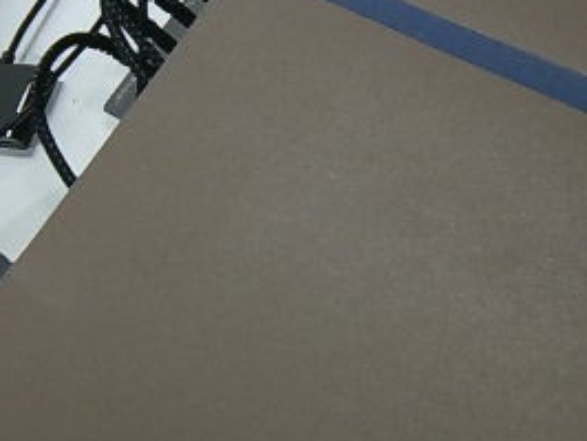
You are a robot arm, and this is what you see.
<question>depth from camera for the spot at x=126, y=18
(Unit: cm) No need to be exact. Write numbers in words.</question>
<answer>Forty-one centimetres.</answer>
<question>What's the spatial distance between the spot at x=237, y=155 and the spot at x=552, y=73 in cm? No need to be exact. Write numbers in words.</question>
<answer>Ten centimetres.</answer>
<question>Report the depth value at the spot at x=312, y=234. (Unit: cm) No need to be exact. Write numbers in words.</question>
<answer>Thirty centimetres.</answer>
